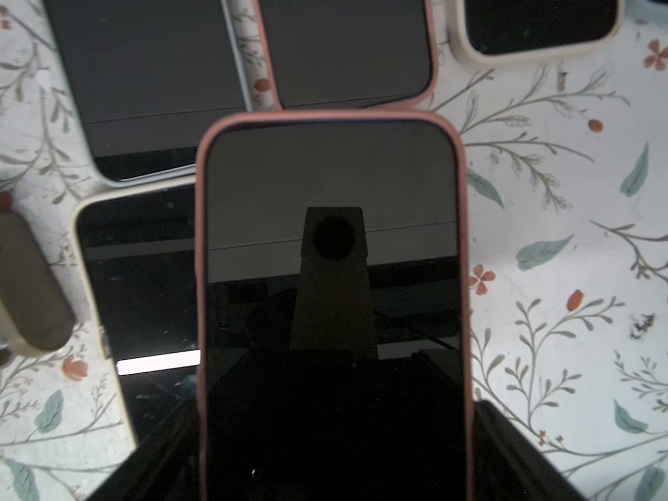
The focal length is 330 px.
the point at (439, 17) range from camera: 14.4 centimetres
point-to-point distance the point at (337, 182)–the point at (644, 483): 26.2 centimetres
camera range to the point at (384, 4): 13.8 centimetres
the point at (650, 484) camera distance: 19.6 centimetres
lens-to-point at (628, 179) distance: 16.3 centimetres
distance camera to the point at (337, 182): 8.3 centimetres
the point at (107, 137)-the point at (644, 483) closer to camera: The point at (107, 137)
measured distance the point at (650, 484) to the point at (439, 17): 27.7 centimetres
